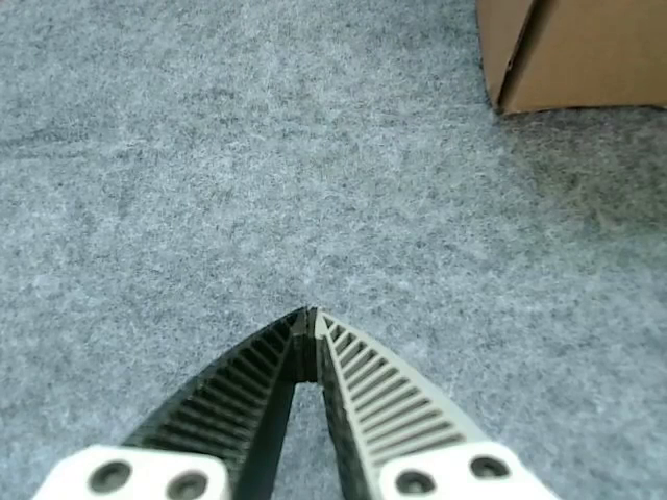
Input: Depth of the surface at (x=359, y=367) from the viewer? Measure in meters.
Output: 0.103 m
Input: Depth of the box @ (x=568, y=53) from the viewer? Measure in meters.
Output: 0.114 m
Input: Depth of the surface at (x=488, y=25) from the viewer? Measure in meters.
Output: 0.143 m
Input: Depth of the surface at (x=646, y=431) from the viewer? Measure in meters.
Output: 0.123 m
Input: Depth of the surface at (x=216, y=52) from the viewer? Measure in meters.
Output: 0.167 m
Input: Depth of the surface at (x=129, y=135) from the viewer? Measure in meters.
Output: 0.163 m
